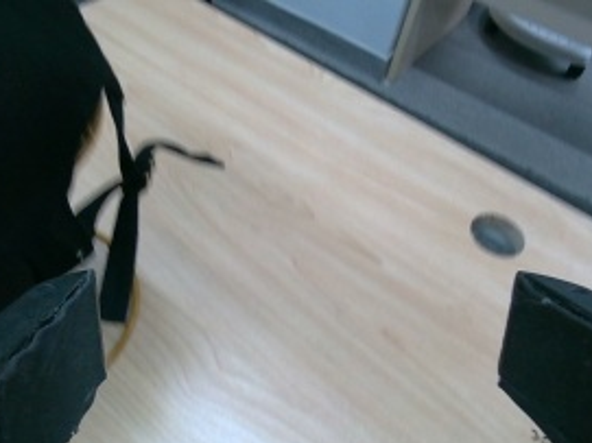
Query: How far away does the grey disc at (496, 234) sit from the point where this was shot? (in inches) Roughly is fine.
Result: 17 in
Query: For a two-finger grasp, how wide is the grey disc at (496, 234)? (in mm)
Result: 47 mm
